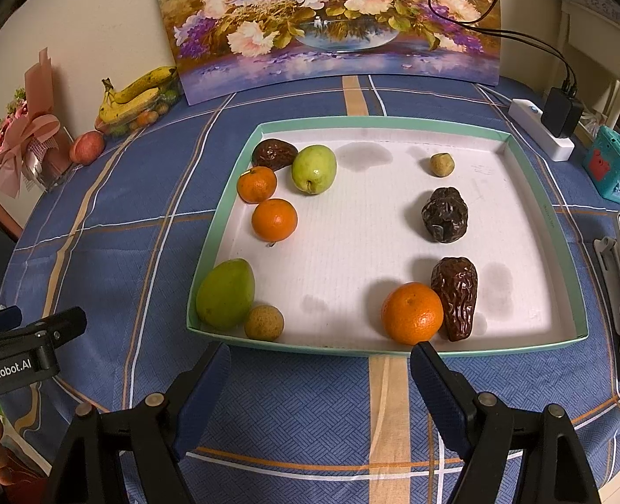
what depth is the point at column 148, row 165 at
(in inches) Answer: 13.2 in or so.
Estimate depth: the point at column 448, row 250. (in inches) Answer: About 7.5 in from the camera.
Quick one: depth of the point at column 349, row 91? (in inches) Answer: Maybe 13.5 in.
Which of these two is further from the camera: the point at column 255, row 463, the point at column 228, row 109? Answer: It's the point at column 228, row 109.
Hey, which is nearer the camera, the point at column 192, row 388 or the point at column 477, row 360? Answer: the point at column 192, row 388
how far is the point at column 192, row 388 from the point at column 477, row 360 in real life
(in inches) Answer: That's roughly 6.8 in.
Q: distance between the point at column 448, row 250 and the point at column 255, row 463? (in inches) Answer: Around 8.2 in, point to point.
